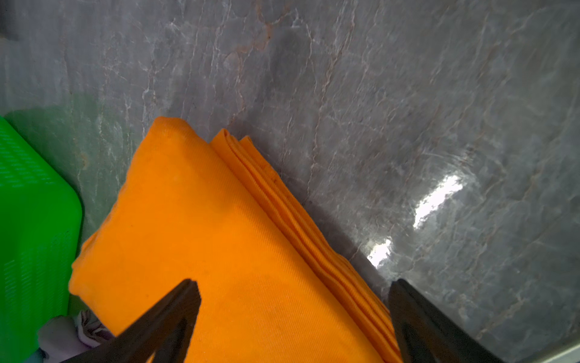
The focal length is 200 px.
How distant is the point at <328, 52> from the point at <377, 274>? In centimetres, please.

~14.6 cm.

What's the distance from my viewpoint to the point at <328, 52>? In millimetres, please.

~127 mm.

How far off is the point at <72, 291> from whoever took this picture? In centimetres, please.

~19.7 cm.

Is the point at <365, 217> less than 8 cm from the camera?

No.

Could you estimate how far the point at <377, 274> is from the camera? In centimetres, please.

~14.9 cm.

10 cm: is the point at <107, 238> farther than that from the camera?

Yes.

